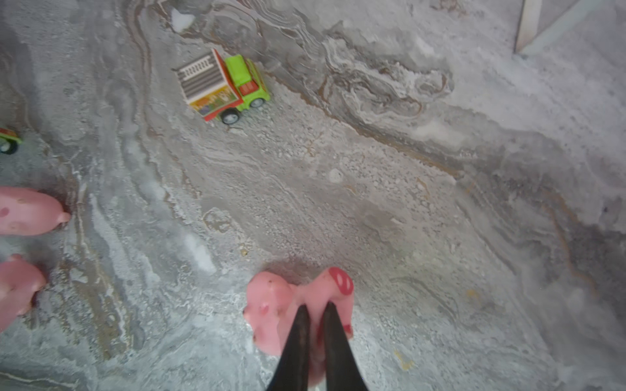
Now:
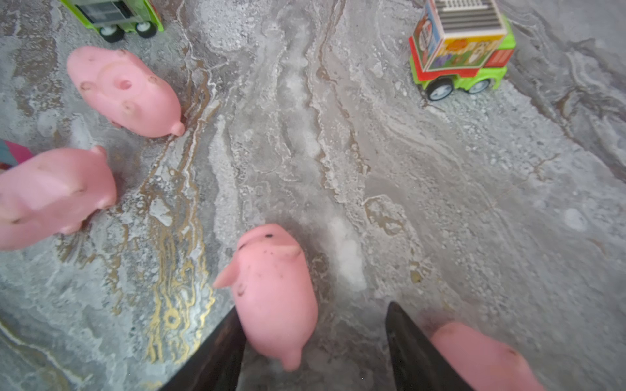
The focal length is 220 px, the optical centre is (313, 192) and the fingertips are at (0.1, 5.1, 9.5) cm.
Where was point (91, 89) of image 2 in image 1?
out of view
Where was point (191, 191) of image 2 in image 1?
[92, 254]
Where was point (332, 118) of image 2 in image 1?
[167, 165]
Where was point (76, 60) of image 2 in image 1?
out of view
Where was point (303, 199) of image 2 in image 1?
[164, 231]
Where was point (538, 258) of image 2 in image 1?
[315, 211]
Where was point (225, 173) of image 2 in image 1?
[109, 234]
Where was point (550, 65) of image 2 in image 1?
[312, 58]
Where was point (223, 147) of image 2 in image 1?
[101, 216]
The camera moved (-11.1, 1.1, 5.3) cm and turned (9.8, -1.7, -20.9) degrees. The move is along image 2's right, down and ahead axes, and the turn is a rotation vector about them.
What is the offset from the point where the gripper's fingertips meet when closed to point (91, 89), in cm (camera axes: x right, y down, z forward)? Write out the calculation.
Match in image 1: out of view, so can't triangulate
Depth: about 9.9 cm
Right of the camera: about -10.0 cm
Down from the camera: about -4.3 cm
Offset = (right, down, depth) - fingertips = (-10.0, -4.3, 9.9) - (0.1, 5.1, 9.5) = (-10.1, -9.4, 0.4) cm
Would closing now pinch that exact spot? no
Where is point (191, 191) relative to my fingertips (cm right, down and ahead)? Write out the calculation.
Match in image 1: (92, 254)
Lens distortion: small
With the camera's turn undone = (92, 254) rotated by (-9.8, 1.7, 20.9) degrees = (84, 209)
Shift in x = 84 - 191 = -107 px
Pixels from centre = 84 - 313 = -229 px
Depth = (focal length * move right - pixels from centre * move ahead) / shift = (220 * (-11.1) - (-229) * 5.3) / (-107) = (-2442 - (-1213.7)) / (-107) = -1228.3 / (-107) = 11.5 cm
Right of the camera = (x - centre x) * depth / focal length = (191 - 313) * 11.5 / 220 = -6.4 cm
Down from the camera = (y - centre y) * depth / focal length = (191 - 192) * 11.5 / 220 = -0.1 cm
Offset = (right, down, depth) - fingertips = (-6.4, -0.1, 11.5) - (0.1, 5.1, 9.5) = (-6.5, -5.2, 2.0) cm
Would closing now pinch that exact spot? no
